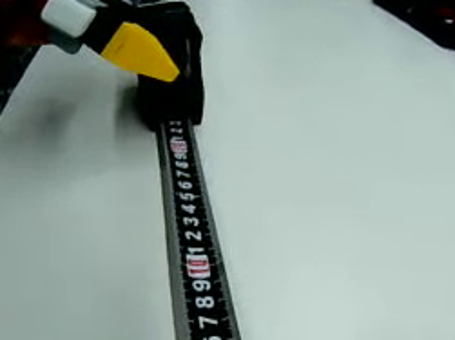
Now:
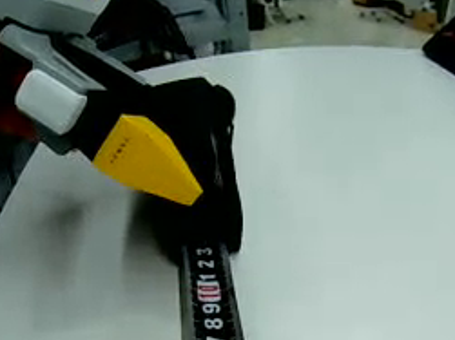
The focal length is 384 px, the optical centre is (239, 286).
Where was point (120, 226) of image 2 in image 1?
[106, 125]
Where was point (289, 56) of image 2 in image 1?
[248, 1]
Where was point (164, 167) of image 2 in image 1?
[153, 56]
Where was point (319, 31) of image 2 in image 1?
out of view
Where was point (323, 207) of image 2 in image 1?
[271, 101]
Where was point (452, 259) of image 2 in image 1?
[374, 136]
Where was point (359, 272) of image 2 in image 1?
[298, 140]
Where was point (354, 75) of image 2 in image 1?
[305, 15]
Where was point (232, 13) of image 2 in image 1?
out of view
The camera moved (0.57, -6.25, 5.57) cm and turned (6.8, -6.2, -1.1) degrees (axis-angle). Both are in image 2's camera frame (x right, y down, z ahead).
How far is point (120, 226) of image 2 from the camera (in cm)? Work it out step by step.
Match in image 1: (106, 125)
Lens distortion: too large to triangulate
Depth ≈ 23.7 cm
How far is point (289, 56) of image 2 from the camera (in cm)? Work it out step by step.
Match in image 1: (248, 1)
Lens distortion: too large to triangulate
Depth ≈ 44.5 cm
